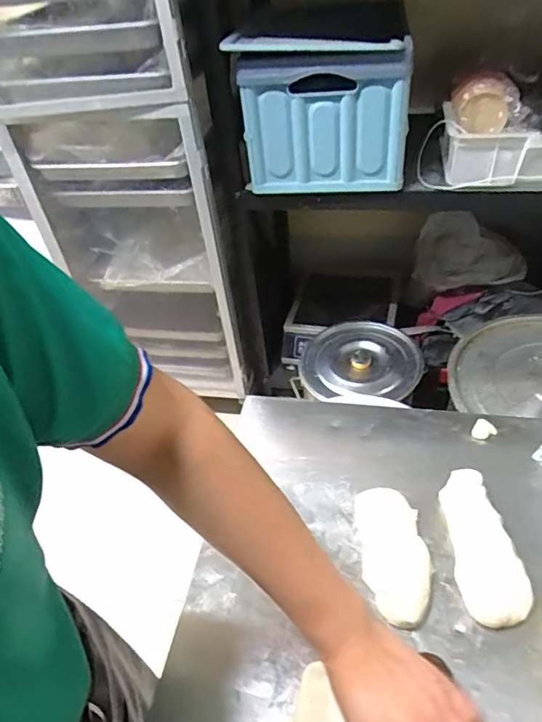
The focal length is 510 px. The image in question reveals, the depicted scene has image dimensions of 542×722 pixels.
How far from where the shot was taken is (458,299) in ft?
5.272

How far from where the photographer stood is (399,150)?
3.752ft

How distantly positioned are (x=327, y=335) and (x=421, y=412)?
84.5 centimetres

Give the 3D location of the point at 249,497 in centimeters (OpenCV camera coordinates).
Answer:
(-1.6, 10.1, 38.0)

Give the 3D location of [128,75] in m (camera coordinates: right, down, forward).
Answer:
(-0.311, -0.626, 1.119)

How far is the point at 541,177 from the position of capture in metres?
1.094

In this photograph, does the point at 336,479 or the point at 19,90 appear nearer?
the point at 336,479

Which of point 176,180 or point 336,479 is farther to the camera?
point 176,180

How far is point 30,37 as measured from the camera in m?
1.138

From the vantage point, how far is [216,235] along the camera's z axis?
1345mm

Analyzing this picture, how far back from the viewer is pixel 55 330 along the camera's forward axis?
264mm

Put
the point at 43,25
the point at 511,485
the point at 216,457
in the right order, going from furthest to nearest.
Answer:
1. the point at 43,25
2. the point at 511,485
3. the point at 216,457

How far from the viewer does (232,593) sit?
514 mm

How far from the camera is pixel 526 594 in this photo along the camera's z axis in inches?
18.53

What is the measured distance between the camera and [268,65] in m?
1.078

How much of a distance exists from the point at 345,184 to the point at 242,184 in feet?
0.899

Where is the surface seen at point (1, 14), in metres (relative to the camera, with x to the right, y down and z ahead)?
(-0.572, -0.736, 1.083)

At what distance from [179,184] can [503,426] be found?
931 millimetres

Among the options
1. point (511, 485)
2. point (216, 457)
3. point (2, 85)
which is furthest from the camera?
point (2, 85)

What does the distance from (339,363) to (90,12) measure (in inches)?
38.62

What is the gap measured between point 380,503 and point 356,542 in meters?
0.052

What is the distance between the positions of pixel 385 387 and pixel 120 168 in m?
0.855

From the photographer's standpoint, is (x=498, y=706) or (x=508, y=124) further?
(x=508, y=124)
